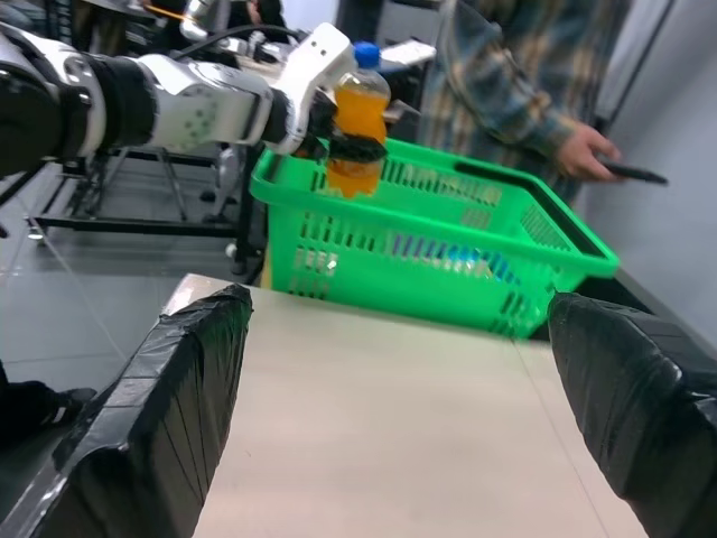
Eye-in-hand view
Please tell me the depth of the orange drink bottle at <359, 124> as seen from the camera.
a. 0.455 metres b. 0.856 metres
a

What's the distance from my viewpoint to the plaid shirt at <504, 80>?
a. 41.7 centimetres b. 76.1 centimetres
b

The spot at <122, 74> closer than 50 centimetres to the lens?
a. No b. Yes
b

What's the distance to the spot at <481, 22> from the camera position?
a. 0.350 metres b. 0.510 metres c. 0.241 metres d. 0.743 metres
d

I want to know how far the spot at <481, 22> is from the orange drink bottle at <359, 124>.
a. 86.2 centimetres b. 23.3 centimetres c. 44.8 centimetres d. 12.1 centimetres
c

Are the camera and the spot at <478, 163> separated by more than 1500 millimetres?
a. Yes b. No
b

